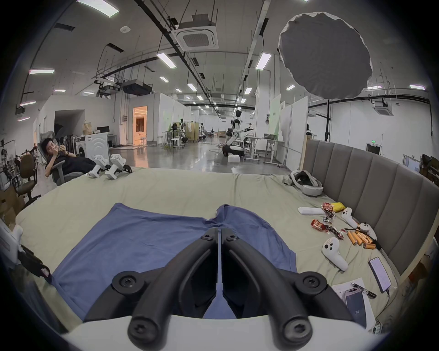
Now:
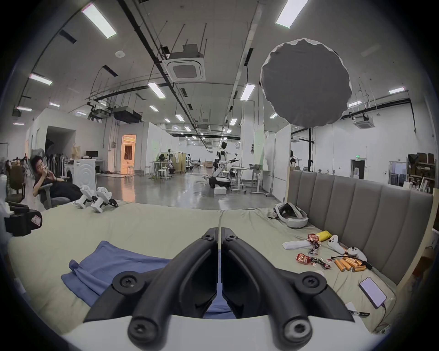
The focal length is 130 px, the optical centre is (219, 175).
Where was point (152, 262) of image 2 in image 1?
[168, 220]
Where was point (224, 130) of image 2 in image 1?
[238, 99]
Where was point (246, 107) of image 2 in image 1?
[262, 76]
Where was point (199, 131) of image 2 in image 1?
[213, 100]
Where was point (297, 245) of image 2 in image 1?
[312, 211]
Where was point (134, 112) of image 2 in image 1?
[144, 84]
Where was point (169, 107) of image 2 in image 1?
[181, 76]
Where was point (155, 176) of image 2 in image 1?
[168, 145]
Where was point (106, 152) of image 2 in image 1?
[117, 126]
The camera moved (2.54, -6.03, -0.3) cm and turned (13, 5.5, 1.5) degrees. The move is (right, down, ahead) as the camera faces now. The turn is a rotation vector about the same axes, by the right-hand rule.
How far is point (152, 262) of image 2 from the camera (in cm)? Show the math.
In image 1: (168, 220)
Lens distortion: too large to triangulate
Estimated depth ~ 36.9 cm
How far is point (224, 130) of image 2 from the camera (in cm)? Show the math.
In image 1: (238, 99)
Lens distortion: too large to triangulate
Estimated depth ~ 747.0 cm
